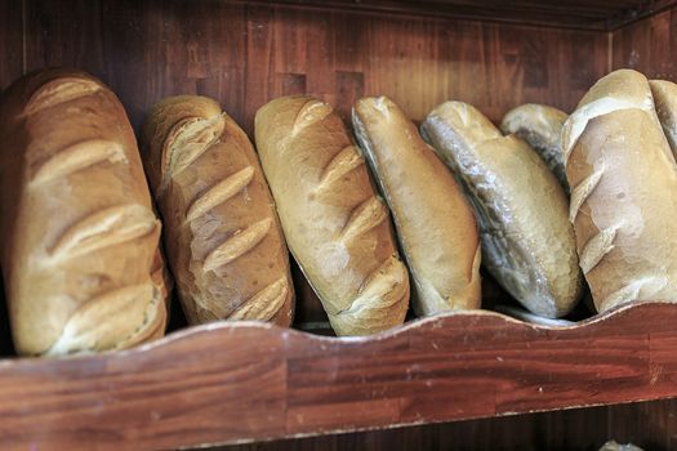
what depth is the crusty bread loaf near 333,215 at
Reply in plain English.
The depth is 1078 mm.
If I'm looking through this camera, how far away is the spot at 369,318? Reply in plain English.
Close to 1081 mm.
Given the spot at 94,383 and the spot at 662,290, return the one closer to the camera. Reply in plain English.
The spot at 94,383 is nearer.
